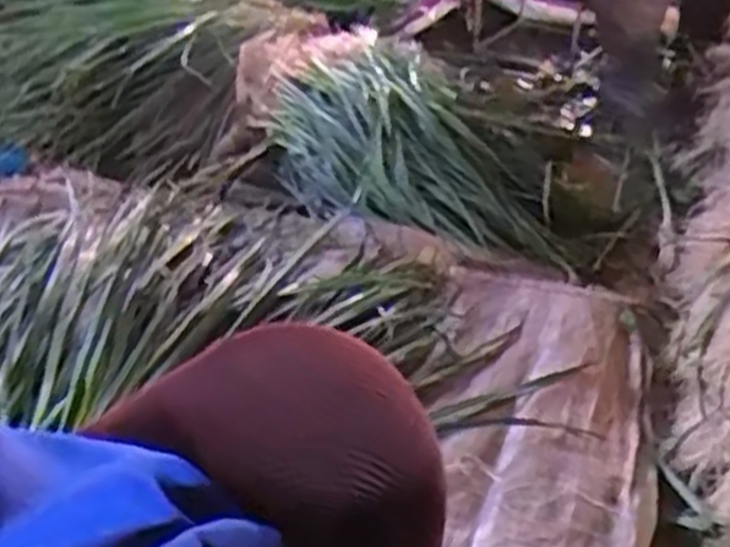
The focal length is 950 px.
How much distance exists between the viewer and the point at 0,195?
129.9 cm

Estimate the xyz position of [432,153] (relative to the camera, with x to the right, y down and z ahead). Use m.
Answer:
(0.092, -0.162, 1.280)

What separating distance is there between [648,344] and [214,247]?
548mm

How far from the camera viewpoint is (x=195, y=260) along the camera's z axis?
1145 mm

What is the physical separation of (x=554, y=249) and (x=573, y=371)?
0.224 metres

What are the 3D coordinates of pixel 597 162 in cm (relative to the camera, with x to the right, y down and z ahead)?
(37.3, -17.9, 151.2)

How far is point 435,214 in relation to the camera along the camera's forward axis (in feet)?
4.014

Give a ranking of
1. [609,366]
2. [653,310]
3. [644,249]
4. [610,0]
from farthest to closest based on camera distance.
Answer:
[610,0] → [644,249] → [653,310] → [609,366]

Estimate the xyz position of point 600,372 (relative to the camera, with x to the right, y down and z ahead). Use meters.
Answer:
(0.259, 0.109, 1.031)

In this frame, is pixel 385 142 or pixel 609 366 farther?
pixel 385 142

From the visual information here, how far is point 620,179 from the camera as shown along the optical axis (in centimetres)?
146.9

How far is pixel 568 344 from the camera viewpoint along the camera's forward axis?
3.619 feet

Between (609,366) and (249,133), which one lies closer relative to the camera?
(609,366)

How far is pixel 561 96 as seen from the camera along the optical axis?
1.681 metres

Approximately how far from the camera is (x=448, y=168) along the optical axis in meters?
1.267

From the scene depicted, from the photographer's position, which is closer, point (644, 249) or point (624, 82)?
point (644, 249)

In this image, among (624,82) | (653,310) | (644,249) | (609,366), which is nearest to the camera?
(609,366)

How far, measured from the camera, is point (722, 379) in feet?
3.054

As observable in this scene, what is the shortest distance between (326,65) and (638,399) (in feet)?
2.349

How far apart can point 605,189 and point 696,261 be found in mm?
262

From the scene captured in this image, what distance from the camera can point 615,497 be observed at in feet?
2.906

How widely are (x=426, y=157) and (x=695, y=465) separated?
543mm

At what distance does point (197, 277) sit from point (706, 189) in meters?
0.697
